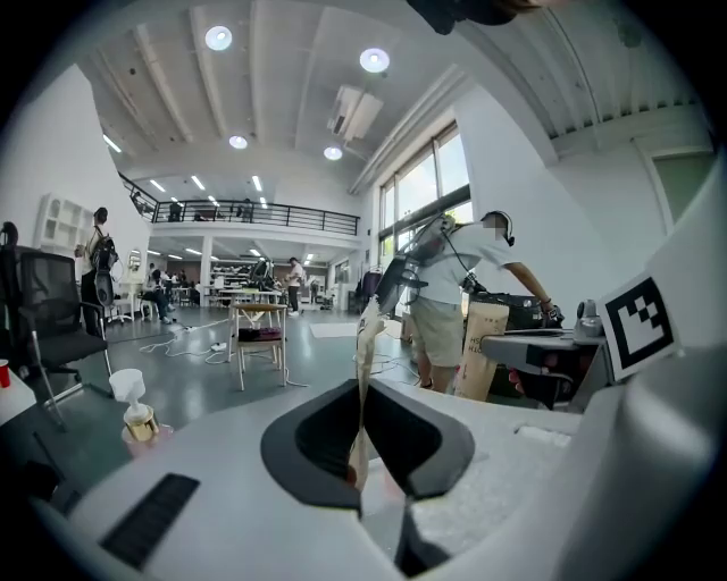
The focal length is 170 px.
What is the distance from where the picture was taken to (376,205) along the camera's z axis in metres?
5.035

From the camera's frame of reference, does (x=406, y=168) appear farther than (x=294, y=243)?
No

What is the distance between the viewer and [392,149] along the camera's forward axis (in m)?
3.653

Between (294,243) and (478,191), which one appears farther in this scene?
(294,243)

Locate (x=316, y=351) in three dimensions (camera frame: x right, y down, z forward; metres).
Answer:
(-0.578, 0.753, 2.054)

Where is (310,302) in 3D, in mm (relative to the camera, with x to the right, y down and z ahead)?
(-1843, 391, 5969)

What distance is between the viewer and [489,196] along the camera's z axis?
71.78 inches

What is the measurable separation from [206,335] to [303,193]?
5.002 meters

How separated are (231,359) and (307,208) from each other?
5043mm

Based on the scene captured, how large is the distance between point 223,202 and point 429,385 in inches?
275.37

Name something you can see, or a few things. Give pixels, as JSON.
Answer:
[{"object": "flat paper-wrapped toothbrush", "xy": [366, 340]}]

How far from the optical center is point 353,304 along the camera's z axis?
549.0cm

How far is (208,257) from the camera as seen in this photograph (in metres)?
4.130

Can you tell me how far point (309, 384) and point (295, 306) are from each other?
3.258 meters

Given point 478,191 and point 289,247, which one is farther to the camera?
point 289,247

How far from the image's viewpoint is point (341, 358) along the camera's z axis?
6.290ft

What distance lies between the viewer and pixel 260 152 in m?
4.258

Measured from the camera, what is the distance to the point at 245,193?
15.323 feet
